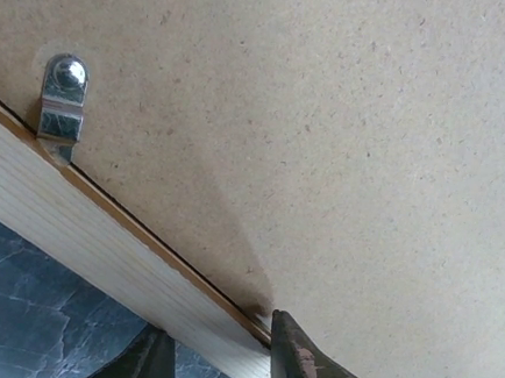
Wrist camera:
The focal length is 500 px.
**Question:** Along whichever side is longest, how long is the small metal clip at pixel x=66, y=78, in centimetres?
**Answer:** 1.9 centimetres

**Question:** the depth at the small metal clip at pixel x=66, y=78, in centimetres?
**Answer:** 9.7 centimetres

